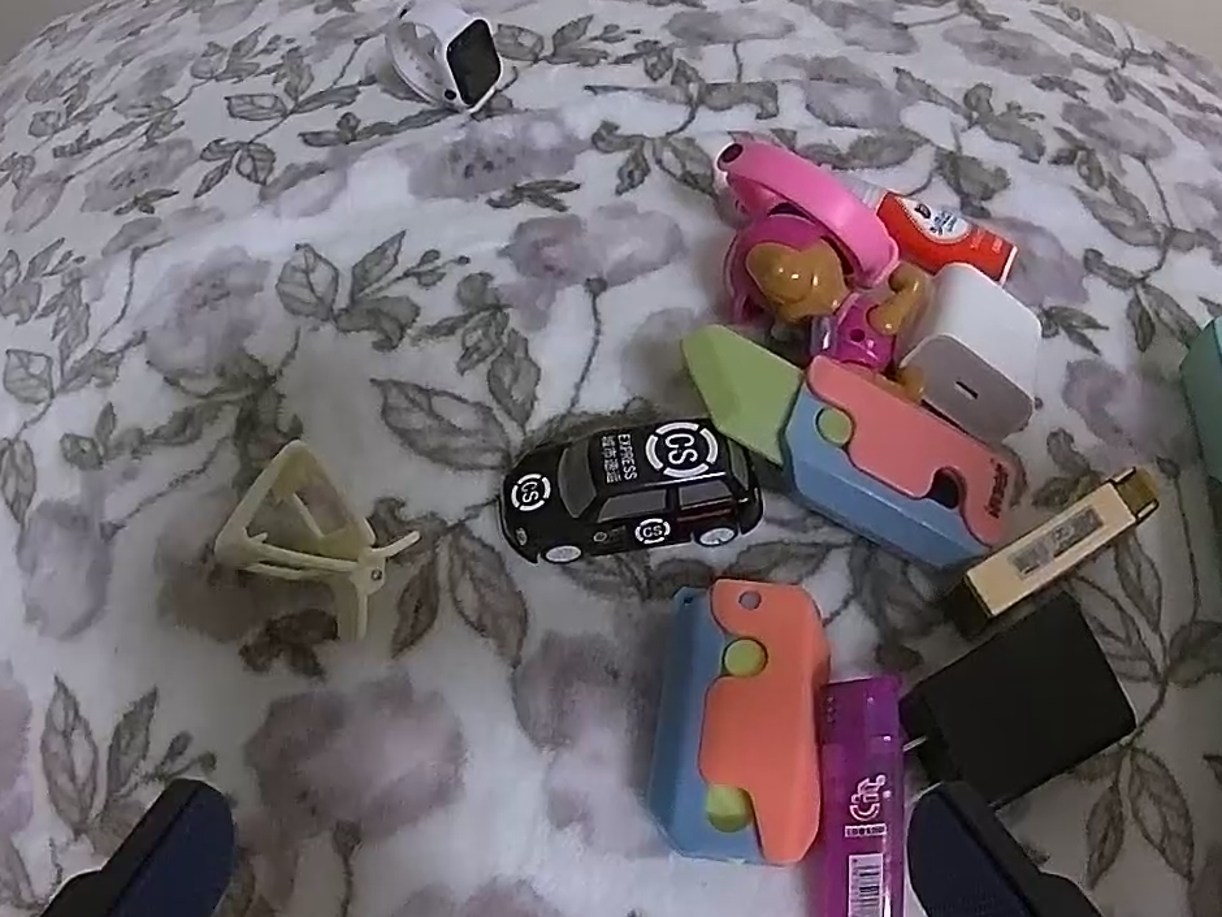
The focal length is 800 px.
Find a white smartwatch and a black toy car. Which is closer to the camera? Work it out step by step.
White smartwatch: at (442, 51), depth ≈ 29.1 cm
Black toy car: at (651, 485), depth ≈ 20.8 cm
Depths: 20.8 < 29.1
Closer: black toy car
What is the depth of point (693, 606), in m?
0.20
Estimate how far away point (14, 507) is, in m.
0.27
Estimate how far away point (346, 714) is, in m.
0.22
